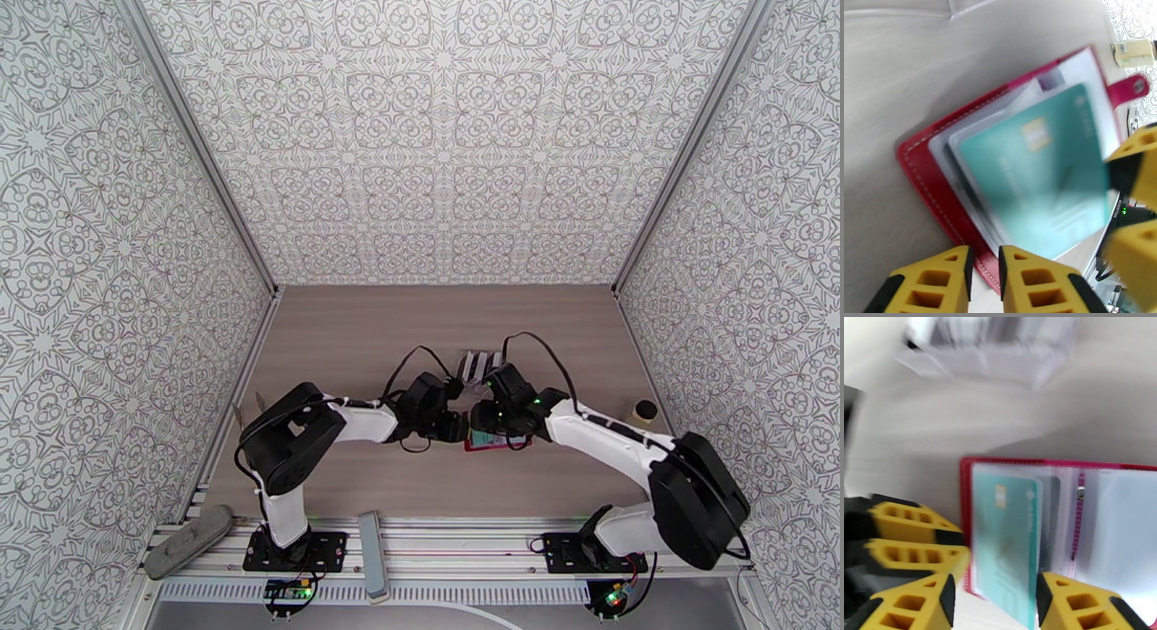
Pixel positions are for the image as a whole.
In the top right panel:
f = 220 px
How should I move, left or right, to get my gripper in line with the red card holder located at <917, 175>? left
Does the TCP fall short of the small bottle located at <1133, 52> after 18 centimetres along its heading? yes
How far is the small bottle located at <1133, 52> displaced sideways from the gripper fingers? 27.5 centimetres right
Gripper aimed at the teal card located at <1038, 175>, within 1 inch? no
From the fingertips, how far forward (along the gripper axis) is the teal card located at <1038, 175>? 1.1 centimetres
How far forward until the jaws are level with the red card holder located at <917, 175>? 0.8 centimetres
